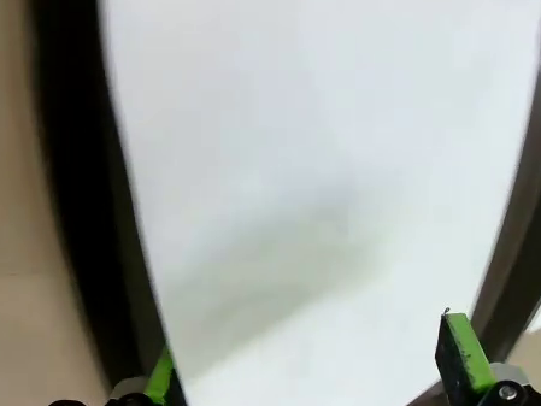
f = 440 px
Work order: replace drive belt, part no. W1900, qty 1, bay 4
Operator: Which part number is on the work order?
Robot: The part number is W1900.
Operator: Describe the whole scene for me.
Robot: A smooth white surface with a soft grey shadow fills most of the view, flanked by dark curved bands. Beige areas show at the outer edges. Two black and green gripper fingers poke in at the bottom corners.
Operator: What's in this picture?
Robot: A close, blurry view of a plain white surface with dark bands on both sides and two gripper fingertips at the bottom.
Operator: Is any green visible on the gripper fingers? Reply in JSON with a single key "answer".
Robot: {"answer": "yes"}
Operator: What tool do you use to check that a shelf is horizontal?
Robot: A spirit level
Operator: Need depth of the point at 258,154 from the camera. Answer in a sentence.
Robot: The point at 258,154 has a depth from the camera of 169 mm.
Operator: Please tell me the depth of the point at 462,109 as seen from the camera. Answer in a sentence.
Robot: From the lens, the point at 462,109 is about 189 mm away.
Operator: Identify the one closer to the camera: the point at 37,194 or the point at 251,237. Answer in a sentence.
Robot: Weighing the point at 37,194 against the point at 251,237 for camera distance, the nearer is the point at 37,194.
